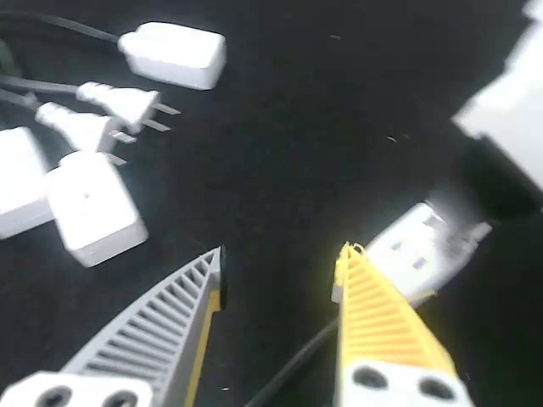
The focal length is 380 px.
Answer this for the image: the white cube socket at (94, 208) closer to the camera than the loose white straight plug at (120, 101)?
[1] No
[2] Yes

2

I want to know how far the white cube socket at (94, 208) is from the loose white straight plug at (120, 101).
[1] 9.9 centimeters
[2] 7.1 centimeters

2

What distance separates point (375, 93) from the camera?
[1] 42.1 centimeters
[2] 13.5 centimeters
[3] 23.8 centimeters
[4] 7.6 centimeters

3

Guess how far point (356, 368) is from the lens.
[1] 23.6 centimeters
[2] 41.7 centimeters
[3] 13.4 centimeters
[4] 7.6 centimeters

4

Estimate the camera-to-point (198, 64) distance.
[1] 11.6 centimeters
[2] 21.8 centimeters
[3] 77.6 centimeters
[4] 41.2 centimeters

2

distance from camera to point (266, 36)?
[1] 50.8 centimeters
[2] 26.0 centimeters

2

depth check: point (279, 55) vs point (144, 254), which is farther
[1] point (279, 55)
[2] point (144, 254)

1

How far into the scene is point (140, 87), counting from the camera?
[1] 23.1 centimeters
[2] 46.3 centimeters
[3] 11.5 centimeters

1

